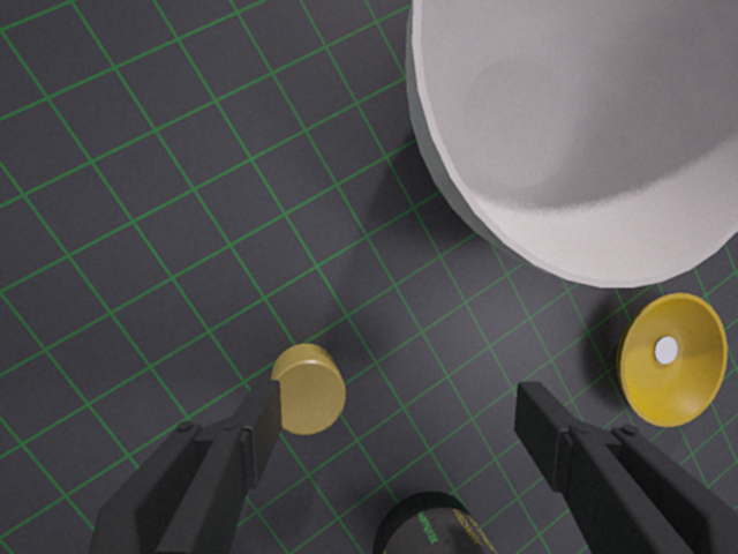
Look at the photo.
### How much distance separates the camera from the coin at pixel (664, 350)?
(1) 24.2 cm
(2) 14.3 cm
(1)

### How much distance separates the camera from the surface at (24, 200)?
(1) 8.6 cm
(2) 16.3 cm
(2)

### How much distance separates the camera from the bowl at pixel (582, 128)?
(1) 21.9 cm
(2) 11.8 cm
(1)

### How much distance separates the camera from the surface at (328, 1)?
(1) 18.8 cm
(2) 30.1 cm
(1)

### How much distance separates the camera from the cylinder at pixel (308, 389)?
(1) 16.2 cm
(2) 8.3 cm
(1)

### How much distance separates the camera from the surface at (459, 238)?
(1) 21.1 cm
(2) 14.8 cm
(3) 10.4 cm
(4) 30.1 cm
(1)

